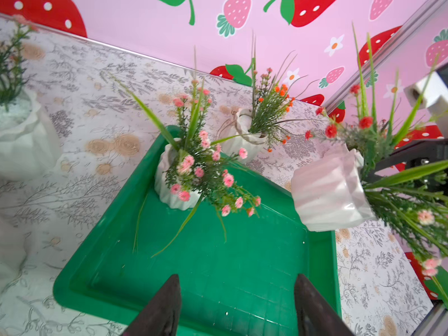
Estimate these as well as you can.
Q: Imagine someone sliding the green storage box seen at <238, 275> over to the potted gypsophila seen at <19, 149>. Right or left, in the image?
A: Left
Q: Is 4 inches of forward travel enough to carry the fingertips beyond the point where they line up with the potted gypsophila seen at <19, 149>? (Y/N)
A: N
Q: Does the green storage box seen at <238, 275> have to move farther from or closer to the camera to get to the potted gypsophila seen at <19, 149>?
A: Closer
Q: Take the green storage box seen at <238, 275> as the reference point: in the frame, is the potted gypsophila seen at <19, 149> up or down from it?
A: Up
